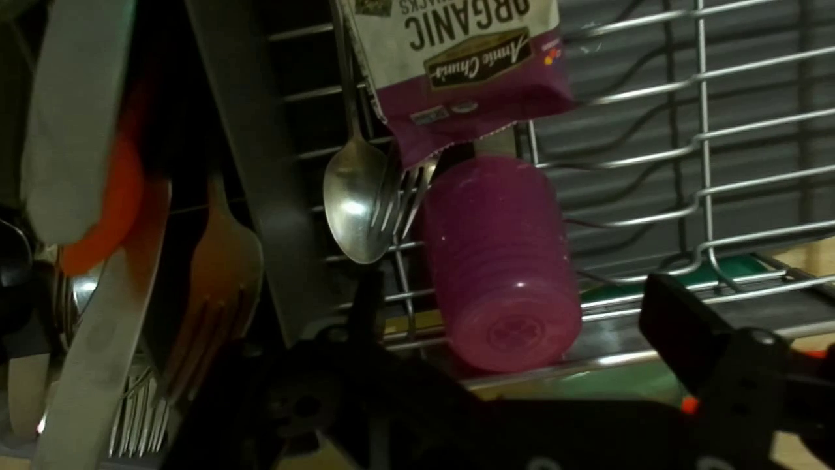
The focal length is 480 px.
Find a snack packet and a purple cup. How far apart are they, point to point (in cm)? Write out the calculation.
Snack packet: pixel (470, 72), depth ≈ 20.1 cm
Purple cup: pixel (503, 261), depth ≈ 19.1 cm
Difference in the image plane ≈ 8.0 cm
Depth difference = 20.1 - 19.1 = 1.0 cm
Straight-line distance = √(difference in the image plane² + depth difference²) = √(8.0² + 1.0²) = 8.1 cm
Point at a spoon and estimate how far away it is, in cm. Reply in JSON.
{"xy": [354, 202], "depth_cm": 25.5}
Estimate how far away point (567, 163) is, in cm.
27.9
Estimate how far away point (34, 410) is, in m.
0.34
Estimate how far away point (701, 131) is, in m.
0.26
